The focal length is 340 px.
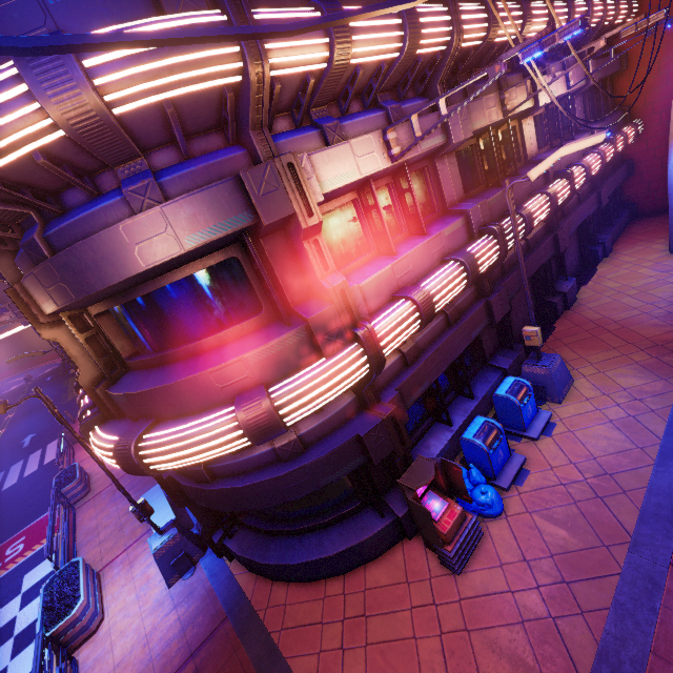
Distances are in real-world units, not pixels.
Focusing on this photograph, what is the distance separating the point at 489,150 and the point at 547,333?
6.46 meters

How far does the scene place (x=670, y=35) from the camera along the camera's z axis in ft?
46.5

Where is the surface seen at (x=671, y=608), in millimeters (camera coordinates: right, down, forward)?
(4864, 3948, 4887)

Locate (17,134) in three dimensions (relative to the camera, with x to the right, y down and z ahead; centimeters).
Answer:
(-347, -220, 366)

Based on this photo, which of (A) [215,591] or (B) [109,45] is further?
(A) [215,591]

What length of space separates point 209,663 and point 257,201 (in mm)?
8646

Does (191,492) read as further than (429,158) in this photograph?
No

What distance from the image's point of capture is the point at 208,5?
4.04 meters

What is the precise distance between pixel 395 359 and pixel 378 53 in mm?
5641

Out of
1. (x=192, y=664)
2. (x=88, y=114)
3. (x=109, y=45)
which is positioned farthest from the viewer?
(x=192, y=664)

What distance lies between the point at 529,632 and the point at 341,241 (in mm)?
7351

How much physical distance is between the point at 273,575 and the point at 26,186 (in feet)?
27.4

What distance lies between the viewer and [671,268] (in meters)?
12.5

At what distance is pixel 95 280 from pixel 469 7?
892 centimetres

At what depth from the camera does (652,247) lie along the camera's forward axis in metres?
14.4

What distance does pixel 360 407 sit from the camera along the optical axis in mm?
6879

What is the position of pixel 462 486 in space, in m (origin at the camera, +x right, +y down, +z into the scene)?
(2.39, 2.85, 6.41)

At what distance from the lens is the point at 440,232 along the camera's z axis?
772 cm

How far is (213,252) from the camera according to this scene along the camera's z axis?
521 cm

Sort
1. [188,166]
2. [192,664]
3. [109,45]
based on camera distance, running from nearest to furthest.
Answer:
1. [109,45]
2. [188,166]
3. [192,664]

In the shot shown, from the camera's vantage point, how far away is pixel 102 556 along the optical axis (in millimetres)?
10555

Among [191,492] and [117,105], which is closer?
[117,105]

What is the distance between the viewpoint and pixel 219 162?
4.92 m
